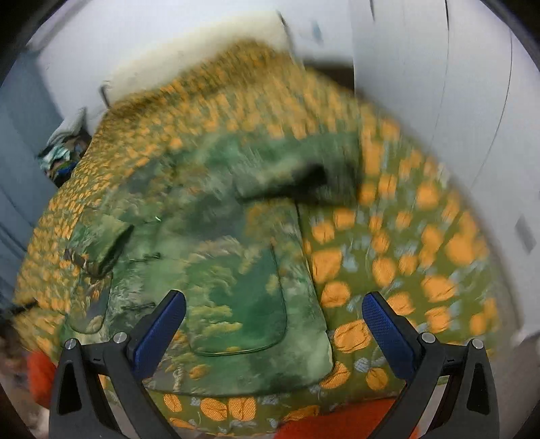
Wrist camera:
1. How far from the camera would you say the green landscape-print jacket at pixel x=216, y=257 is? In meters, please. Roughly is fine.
That's 0.31 meters.
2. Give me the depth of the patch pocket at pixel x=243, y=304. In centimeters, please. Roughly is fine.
The depth is 26 centimeters.
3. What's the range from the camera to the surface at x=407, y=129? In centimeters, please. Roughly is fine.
That's 114 centimeters.
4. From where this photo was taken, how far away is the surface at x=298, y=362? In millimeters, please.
It's about 190 millimeters away.
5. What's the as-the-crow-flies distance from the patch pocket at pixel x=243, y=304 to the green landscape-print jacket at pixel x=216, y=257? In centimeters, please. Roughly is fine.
roughly 9 centimeters
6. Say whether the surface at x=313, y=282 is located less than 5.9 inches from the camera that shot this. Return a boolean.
false
